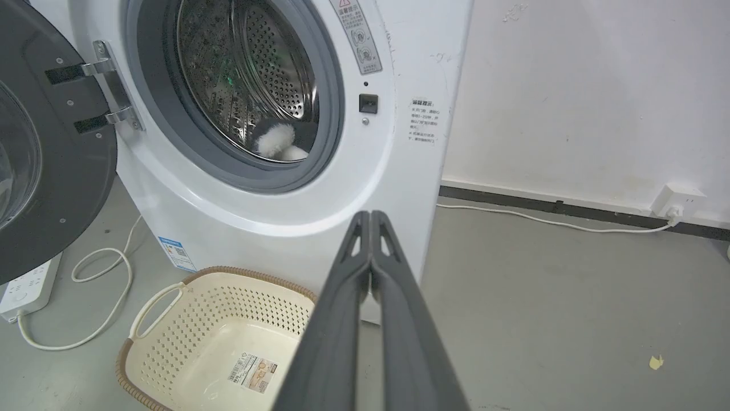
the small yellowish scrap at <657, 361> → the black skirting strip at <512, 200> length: 54.2 cm.
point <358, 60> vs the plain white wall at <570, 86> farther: The plain white wall at <570, 86>.
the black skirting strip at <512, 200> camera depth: 93.5 cm.
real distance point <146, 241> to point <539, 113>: 126.1 cm.
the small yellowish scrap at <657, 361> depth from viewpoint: 58.7 cm.
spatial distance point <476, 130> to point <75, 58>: 91.0 cm.
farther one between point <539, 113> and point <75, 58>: Point <539, 113>.
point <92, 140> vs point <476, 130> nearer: Point <92, 140>.
